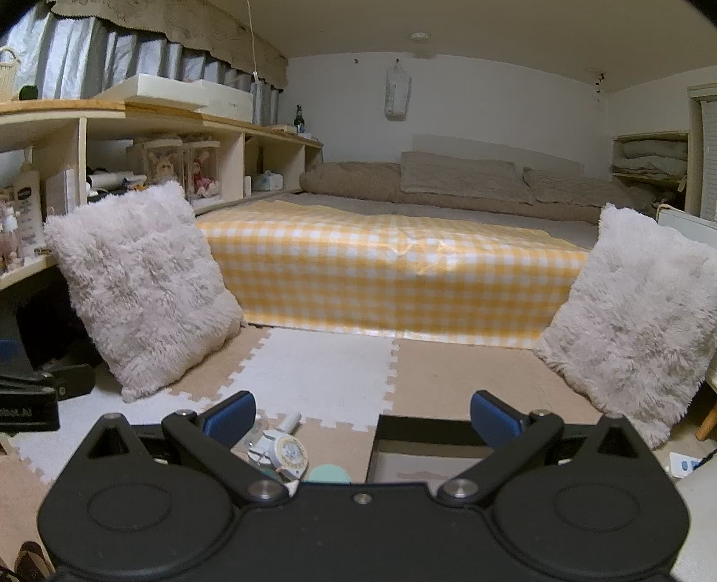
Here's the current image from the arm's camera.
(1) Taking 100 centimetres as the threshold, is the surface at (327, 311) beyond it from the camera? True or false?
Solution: false
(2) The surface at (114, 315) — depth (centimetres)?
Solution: 44.1 centimetres
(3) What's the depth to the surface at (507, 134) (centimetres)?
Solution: 175.7 centimetres
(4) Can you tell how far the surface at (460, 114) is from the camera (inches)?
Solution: 68.9 inches
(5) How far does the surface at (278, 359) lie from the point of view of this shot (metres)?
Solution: 0.639 metres
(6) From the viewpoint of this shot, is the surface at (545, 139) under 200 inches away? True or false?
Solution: true
